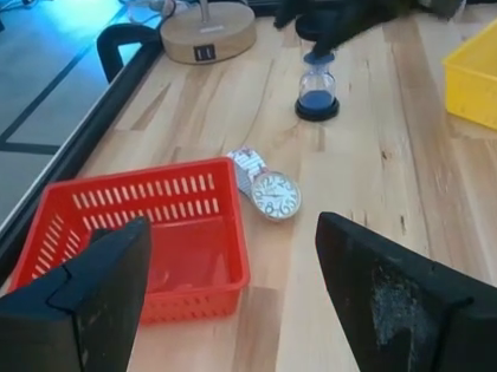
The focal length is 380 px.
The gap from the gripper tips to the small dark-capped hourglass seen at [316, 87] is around 31.5 centimeters.
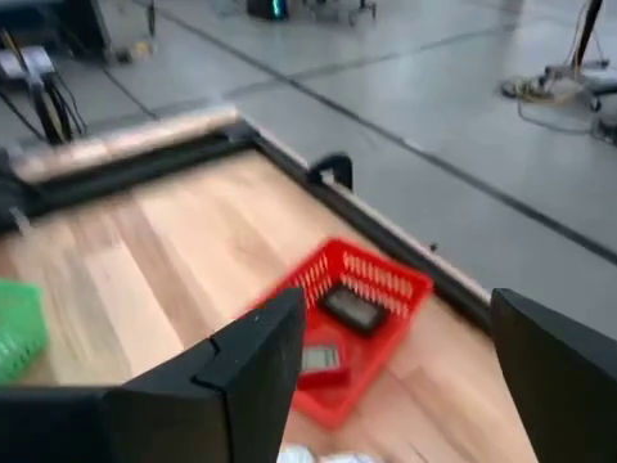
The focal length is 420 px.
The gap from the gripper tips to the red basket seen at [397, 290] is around 28.5 centimeters.
